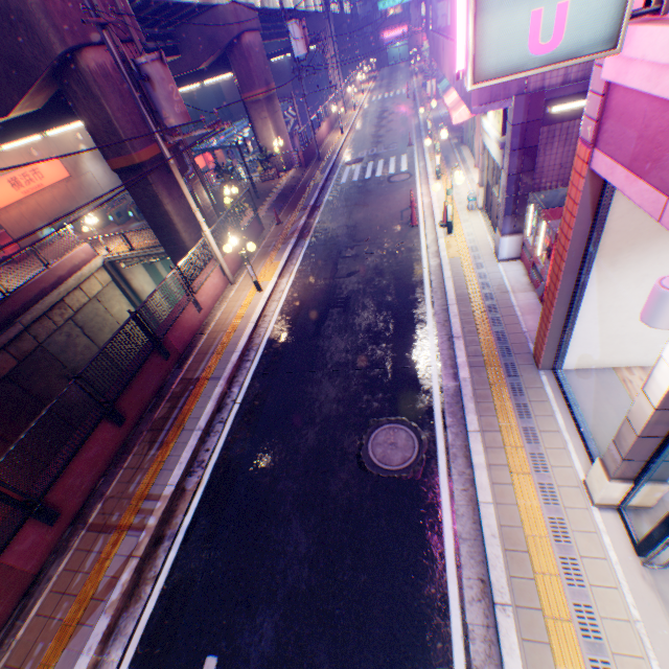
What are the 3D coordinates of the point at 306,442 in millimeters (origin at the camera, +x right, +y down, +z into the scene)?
(-634, 2475, 7652)

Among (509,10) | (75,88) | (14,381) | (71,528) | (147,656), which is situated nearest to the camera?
(509,10)

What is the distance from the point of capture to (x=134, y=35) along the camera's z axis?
451 inches

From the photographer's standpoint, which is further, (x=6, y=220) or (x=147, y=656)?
(x=6, y=220)

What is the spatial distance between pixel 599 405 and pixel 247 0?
99.5 feet

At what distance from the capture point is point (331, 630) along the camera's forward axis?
16.8 feet

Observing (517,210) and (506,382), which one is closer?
(506,382)

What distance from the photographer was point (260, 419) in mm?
8461

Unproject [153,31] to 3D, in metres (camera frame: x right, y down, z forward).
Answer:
(-9.73, -16.24, 17.95)

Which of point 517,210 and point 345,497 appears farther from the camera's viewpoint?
point 517,210

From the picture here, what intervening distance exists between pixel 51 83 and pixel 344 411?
13.7m

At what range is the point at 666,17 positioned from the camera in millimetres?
3043

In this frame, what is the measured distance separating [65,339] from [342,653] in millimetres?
19575

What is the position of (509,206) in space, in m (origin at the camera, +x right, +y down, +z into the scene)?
(4.97, -3.64, 9.50)

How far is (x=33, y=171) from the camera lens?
78.6ft

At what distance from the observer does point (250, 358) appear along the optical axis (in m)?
10.3

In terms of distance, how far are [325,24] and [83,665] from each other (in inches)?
2287

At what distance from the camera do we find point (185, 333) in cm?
1108

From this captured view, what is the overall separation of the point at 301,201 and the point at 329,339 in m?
12.3

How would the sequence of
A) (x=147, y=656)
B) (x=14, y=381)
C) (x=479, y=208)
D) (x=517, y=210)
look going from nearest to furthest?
(x=147, y=656), (x=517, y=210), (x=479, y=208), (x=14, y=381)

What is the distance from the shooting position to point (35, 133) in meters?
12.5

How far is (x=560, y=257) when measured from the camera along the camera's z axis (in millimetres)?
5691

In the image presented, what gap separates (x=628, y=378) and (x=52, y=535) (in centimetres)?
1217
